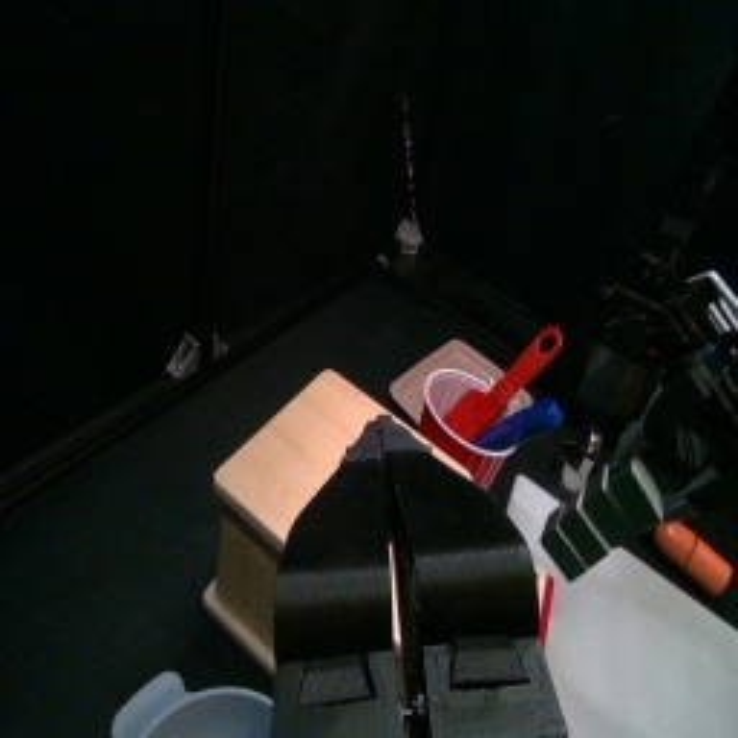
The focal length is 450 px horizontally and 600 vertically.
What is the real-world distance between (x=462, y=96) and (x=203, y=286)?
1.908 feet

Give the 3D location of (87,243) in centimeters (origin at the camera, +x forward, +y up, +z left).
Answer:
(34.9, 8.0, 22.3)

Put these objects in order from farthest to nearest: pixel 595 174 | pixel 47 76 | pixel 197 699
pixel 595 174, pixel 47 76, pixel 197 699

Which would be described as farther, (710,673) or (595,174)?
(595,174)

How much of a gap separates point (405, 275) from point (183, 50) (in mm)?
492

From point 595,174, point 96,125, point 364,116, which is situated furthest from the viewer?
point 595,174

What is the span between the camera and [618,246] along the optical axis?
0.767 meters

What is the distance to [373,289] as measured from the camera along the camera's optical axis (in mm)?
760

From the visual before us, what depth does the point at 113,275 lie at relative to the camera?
0.378m

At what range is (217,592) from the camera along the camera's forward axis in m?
0.337

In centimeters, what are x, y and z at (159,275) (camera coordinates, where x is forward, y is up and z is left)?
(41.9, 7.3, 19.8)

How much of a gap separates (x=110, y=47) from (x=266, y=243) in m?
0.237

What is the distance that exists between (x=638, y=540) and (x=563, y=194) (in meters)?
0.467

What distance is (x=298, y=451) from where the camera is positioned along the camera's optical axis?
0.326 m

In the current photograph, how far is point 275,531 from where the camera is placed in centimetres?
27.9

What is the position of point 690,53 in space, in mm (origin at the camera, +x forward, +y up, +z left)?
(654, 361, -476)

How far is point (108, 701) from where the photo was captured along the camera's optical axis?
28.6 cm

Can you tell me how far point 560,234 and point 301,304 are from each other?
1.607ft

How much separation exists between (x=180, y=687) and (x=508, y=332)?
65.6cm

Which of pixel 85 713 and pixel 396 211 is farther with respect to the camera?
pixel 396 211

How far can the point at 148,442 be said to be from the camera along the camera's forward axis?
1.400 feet

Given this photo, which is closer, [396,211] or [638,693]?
[638,693]

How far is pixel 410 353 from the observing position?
66.3 centimetres
